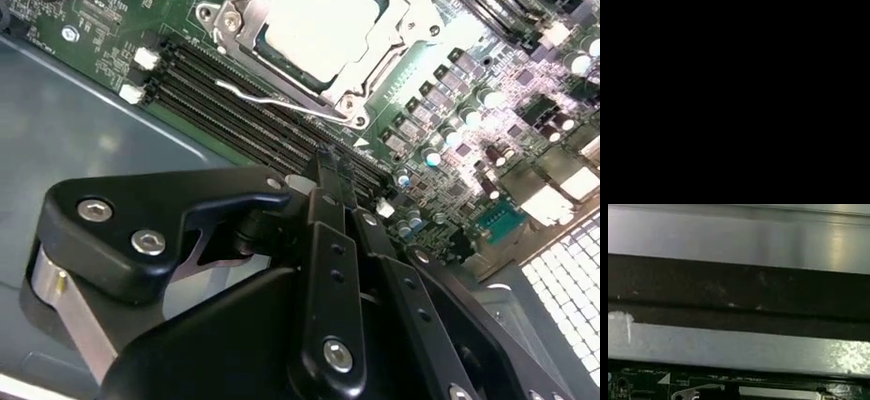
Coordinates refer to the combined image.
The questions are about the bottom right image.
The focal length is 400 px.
In camera coordinates, the surface at (735, 324) has a depth of 7.1 cm.
In camera coordinates, the surface at (613, 217) has a depth of 23.9 cm.
In camera coordinates, the surface at (630, 336) has a depth of 6.9 cm.
In camera coordinates, the surface at (817, 350) has a depth of 7.3 cm.
In camera coordinates, the surface at (797, 365) has a depth of 7.3 cm.
In camera coordinates, the surface at (776, 224) has a depth of 25.2 cm.
